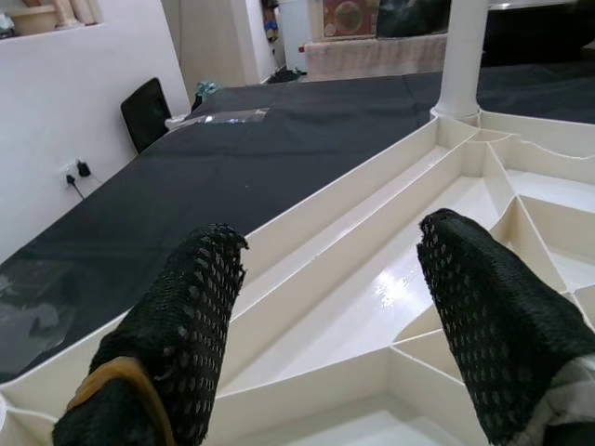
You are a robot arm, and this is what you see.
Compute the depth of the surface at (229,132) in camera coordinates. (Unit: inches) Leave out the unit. 20.5
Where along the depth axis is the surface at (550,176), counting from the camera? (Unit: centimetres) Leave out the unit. 30.9
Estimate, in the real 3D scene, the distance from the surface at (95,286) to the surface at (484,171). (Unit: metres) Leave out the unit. 0.321
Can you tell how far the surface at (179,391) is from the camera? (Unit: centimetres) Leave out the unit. 6.3
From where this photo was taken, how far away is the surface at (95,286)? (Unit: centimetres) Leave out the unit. 27.0
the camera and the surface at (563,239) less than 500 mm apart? yes
